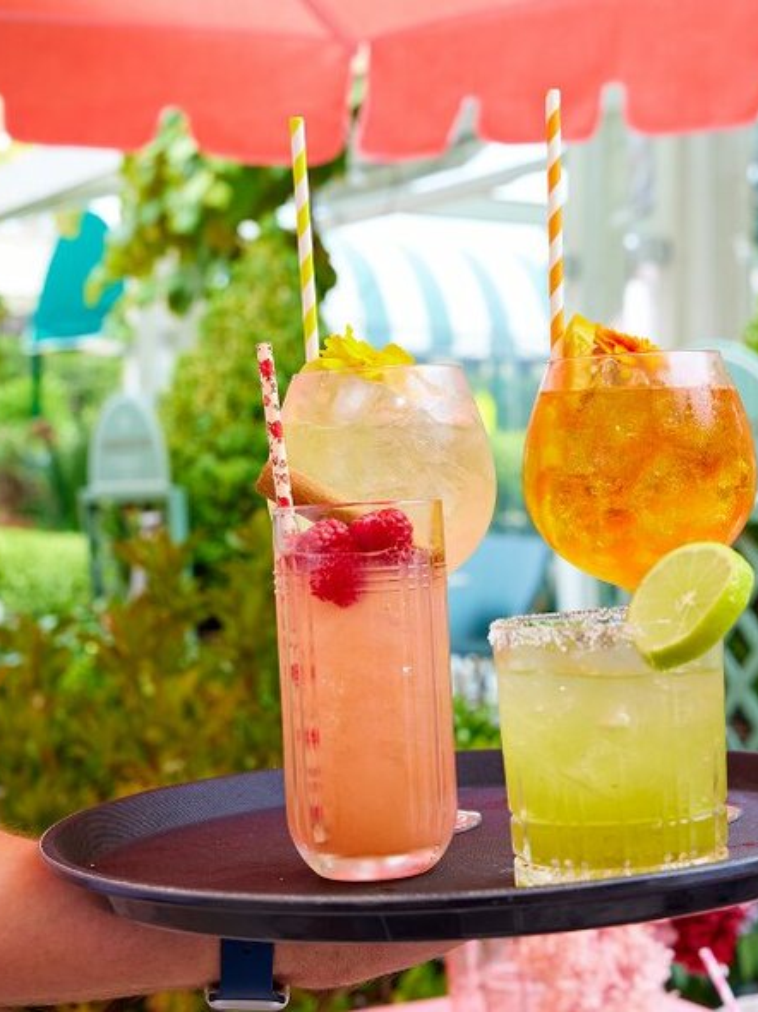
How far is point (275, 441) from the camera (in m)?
1.13
